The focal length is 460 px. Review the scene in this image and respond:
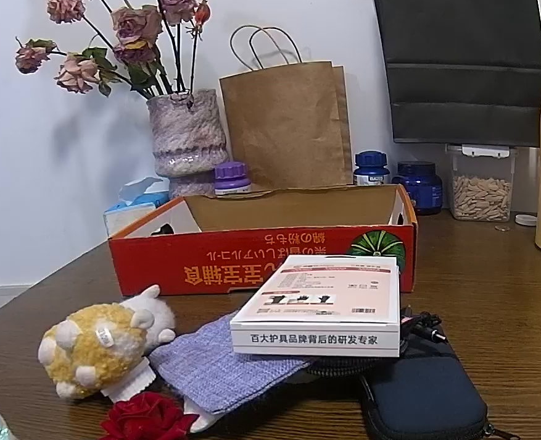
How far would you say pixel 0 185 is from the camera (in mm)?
1049

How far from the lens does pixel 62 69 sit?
2.228ft

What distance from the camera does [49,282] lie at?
0.605 meters

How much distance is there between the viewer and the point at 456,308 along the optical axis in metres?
0.394

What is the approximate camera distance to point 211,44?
83.0cm

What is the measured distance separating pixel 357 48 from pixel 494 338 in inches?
23.14

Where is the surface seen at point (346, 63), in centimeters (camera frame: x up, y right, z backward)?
(28.4, 13.3, -78.0)

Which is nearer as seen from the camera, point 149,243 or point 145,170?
point 149,243

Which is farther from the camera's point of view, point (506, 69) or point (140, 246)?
point (506, 69)

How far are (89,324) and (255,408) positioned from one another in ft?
0.392

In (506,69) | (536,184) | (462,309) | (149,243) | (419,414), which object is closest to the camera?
(419,414)

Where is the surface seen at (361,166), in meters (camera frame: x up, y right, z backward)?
(0.095, 0.152, -0.772)

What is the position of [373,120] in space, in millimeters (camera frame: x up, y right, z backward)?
(181, 180, -792)

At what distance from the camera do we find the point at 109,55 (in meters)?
0.808

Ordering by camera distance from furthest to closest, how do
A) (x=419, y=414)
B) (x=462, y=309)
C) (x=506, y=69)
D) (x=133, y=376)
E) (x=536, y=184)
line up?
(x=536, y=184)
(x=506, y=69)
(x=462, y=309)
(x=133, y=376)
(x=419, y=414)

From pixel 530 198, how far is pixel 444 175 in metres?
0.170

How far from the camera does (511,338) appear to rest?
0.333 metres

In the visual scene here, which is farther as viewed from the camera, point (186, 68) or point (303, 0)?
point (186, 68)

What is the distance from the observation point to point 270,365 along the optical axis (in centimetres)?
25.0

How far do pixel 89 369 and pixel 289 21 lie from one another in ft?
2.330

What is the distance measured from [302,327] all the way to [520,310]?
256 millimetres

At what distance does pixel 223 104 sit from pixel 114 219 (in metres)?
0.282

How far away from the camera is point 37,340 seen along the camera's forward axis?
0.419 meters
